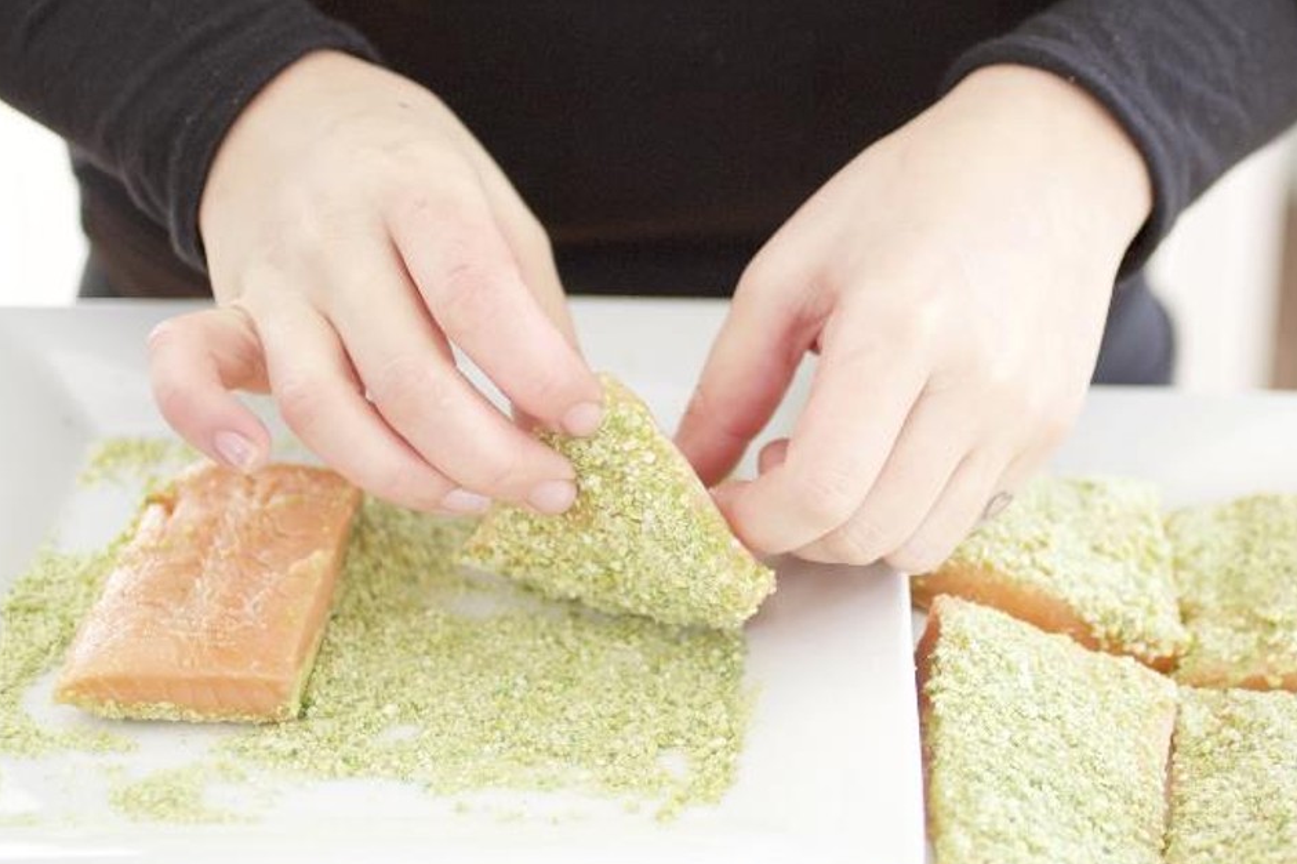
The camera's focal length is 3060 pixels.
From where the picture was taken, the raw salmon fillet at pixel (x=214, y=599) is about 35.4 inches away.
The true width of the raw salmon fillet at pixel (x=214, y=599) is 2.9 inches.
